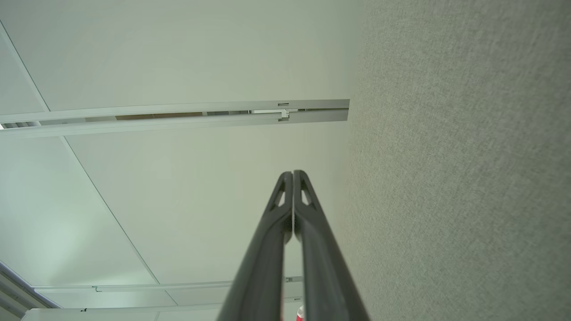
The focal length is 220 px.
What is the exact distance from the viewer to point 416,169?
0.21 meters

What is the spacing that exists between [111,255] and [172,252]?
0.30 metres

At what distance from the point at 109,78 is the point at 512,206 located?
2.971 ft

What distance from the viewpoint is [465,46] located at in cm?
14.8

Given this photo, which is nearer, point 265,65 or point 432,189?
point 432,189

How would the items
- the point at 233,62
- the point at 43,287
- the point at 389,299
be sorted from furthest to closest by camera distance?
the point at 43,287 → the point at 233,62 → the point at 389,299

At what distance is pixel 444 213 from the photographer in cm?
17.4

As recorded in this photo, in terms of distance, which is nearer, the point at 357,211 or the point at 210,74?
the point at 357,211

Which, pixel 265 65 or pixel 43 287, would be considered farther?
pixel 43 287

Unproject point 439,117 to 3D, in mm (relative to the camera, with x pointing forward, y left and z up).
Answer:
(175, -124, 34)

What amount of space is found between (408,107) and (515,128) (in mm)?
102

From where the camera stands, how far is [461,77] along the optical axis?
153 mm

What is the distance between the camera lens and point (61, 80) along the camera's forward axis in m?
0.65

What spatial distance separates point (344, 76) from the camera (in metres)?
0.68

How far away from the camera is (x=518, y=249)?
0.395 ft

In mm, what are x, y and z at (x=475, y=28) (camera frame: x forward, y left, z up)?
(138, -125, 87)

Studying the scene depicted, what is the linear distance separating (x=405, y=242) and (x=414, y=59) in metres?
0.18

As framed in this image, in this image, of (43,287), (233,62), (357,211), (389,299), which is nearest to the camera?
(389,299)

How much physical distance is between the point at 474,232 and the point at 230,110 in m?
0.69

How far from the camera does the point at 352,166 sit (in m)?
0.39

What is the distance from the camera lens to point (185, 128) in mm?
743

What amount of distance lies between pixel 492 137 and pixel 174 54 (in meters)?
0.73

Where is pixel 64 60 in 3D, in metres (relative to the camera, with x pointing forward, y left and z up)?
(0.625, 0.665, 0.299)
